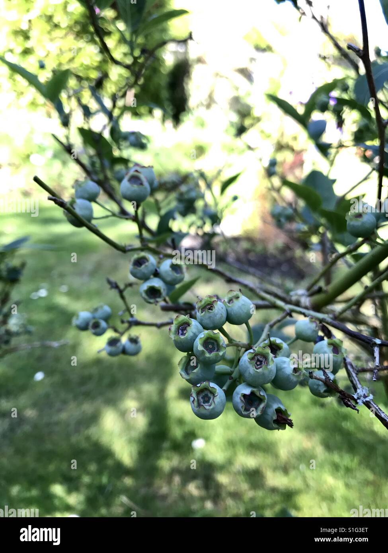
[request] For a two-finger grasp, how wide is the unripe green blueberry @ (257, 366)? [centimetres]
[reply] I'd say 1.3 cm.
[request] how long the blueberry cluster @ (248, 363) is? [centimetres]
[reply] Maybe 5.6 cm.
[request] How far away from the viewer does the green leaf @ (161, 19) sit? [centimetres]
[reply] Somewhere near 26.6 cm.
